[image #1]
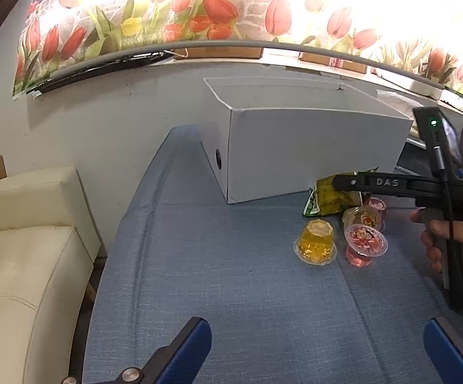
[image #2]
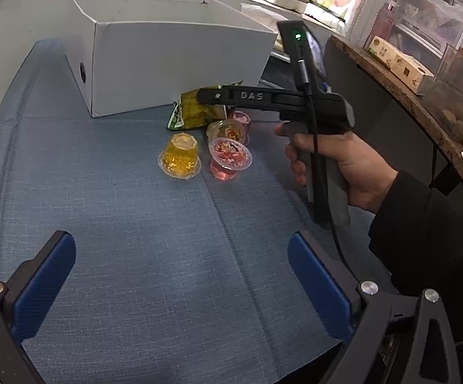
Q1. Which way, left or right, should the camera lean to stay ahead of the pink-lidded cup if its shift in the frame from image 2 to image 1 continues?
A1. right

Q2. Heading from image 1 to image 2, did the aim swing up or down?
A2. down

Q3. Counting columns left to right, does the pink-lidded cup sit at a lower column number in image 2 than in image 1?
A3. yes

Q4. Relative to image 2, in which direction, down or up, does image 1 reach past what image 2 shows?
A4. up

